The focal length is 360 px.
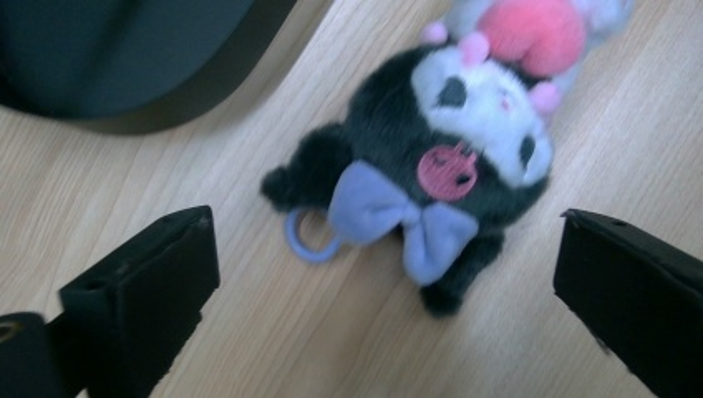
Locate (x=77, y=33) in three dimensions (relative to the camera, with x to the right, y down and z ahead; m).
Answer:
(-0.132, -0.079, 0.171)

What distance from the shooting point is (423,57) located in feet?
0.366

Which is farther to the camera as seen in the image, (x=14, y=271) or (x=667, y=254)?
(x=14, y=271)

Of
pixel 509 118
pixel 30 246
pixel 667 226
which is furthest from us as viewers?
pixel 30 246

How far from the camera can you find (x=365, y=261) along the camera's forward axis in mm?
159

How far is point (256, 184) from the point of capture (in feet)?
0.536

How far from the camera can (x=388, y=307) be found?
158 mm

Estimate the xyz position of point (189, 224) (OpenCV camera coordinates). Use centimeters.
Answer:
(-3.6, 0.6, 8.0)

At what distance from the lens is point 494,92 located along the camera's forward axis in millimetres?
109

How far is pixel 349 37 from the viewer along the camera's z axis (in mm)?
161

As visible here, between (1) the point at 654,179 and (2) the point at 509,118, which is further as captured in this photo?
(1) the point at 654,179

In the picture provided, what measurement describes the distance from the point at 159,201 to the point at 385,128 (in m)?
0.116

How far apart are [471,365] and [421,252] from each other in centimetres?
7.1

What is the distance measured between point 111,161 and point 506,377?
203 mm

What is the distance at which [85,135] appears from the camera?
17.0cm

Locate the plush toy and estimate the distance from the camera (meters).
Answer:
[448,156], 0.109 meters

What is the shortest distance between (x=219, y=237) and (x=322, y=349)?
6.8 cm

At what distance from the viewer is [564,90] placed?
0.378ft
